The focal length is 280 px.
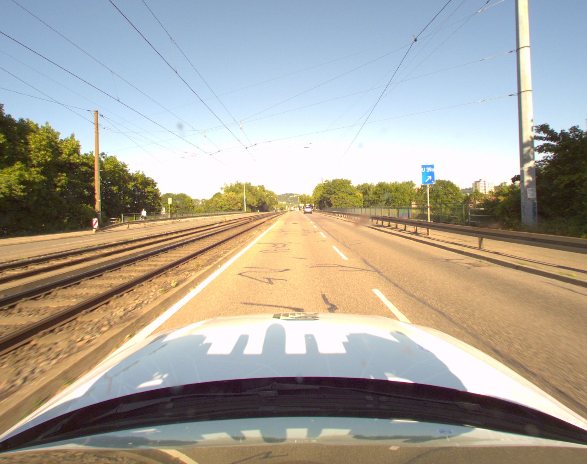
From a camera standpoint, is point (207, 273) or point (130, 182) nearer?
point (207, 273)

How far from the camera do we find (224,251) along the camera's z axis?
30.6 feet

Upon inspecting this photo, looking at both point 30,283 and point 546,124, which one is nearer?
point 30,283

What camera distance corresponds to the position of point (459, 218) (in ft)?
53.2

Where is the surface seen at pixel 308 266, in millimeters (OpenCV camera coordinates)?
(371, 868, 7384)

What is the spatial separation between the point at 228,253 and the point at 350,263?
367 centimetres

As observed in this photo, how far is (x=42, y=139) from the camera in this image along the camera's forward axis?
22455 millimetres

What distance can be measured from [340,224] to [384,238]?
9.25m

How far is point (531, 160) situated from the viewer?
11.5 metres

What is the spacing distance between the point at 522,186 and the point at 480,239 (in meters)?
5.12

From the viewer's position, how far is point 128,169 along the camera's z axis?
3762 centimetres

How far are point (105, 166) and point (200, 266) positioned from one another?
3352 centimetres

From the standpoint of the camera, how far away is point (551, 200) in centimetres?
1234

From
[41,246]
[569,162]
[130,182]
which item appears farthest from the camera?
[130,182]

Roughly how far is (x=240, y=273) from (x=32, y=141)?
26002 millimetres

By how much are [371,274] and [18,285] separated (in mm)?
7034

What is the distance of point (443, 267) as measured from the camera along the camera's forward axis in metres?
7.06

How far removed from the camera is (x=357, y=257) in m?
8.63

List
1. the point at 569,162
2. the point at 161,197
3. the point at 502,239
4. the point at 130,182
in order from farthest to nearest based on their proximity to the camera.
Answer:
1. the point at 161,197
2. the point at 130,182
3. the point at 569,162
4. the point at 502,239

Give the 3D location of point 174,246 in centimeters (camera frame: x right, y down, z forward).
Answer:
(-444, 50, 1059)

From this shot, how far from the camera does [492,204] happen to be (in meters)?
14.2

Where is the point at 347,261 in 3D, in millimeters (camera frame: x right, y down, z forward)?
(1494, 790, 7986)

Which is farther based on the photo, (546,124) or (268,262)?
(546,124)
